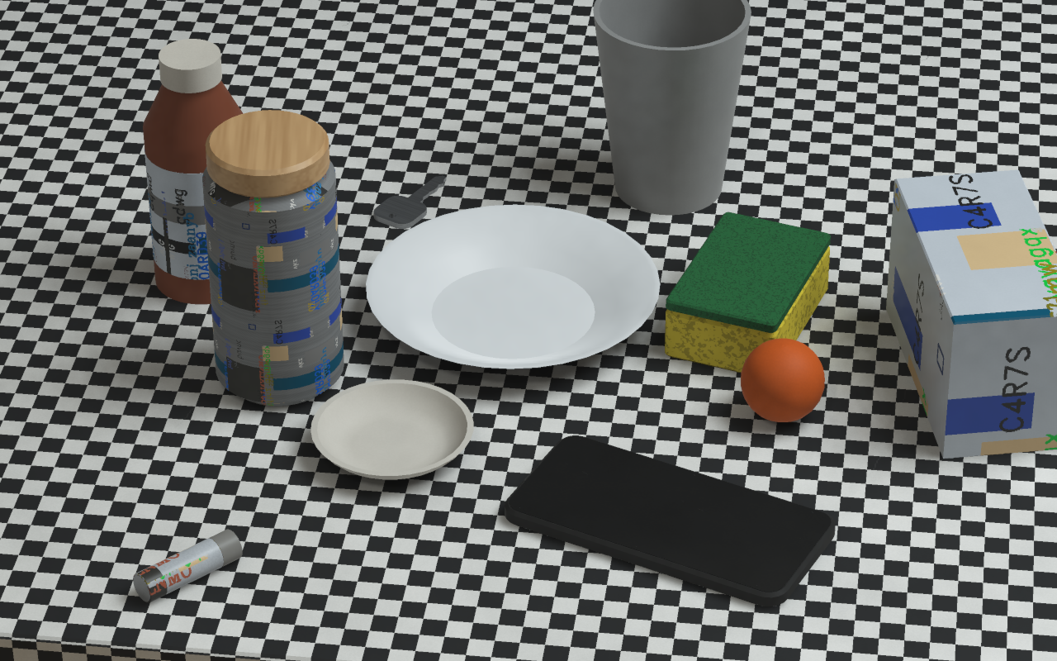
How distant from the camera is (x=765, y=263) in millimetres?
1673

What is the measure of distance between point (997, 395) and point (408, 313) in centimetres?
29.6

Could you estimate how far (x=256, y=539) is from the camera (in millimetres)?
1550

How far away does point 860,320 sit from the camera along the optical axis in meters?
1.69

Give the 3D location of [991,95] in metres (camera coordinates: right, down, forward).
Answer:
(0.253, -0.129, 1.870)

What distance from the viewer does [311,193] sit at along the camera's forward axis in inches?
61.95

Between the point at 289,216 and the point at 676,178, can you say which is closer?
the point at 289,216

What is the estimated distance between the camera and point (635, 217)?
1770mm

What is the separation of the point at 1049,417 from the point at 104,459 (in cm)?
44.2

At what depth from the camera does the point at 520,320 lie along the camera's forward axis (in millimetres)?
1686

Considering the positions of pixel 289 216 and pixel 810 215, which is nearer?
pixel 289 216

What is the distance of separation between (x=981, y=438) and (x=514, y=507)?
0.22 metres

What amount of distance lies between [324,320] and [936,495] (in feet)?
0.98

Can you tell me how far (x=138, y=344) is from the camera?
1678 millimetres

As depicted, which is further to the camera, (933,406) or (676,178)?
(676,178)

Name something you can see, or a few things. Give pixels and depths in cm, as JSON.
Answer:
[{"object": "ball", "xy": [782, 380], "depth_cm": 159.6}, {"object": "bottle", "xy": [183, 164], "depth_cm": 166.0}]

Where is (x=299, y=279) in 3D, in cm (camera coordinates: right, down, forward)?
(-10.7, -2.4, 159.0)

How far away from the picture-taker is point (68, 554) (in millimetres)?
1542
